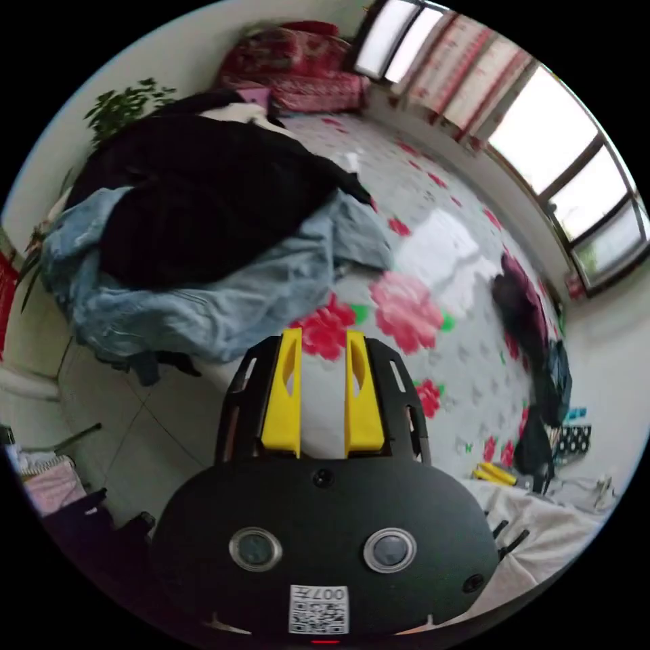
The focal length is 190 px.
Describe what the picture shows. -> A fisheye view over a black gripper with yellow fingers shows a room with a pile of dark and denim clothes on a flower-patterned bed, with windows on the right.
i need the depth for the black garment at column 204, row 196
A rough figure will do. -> approximately 18 centimeters
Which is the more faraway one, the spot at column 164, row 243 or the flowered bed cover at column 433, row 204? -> the flowered bed cover at column 433, row 204
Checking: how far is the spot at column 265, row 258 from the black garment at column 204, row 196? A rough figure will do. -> approximately 13 centimeters
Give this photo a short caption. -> Gripper facing a bed with piled clothes
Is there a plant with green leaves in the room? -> Yes, at the upper left.
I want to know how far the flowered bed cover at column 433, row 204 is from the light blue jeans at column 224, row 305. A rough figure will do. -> approximately 82 centimeters
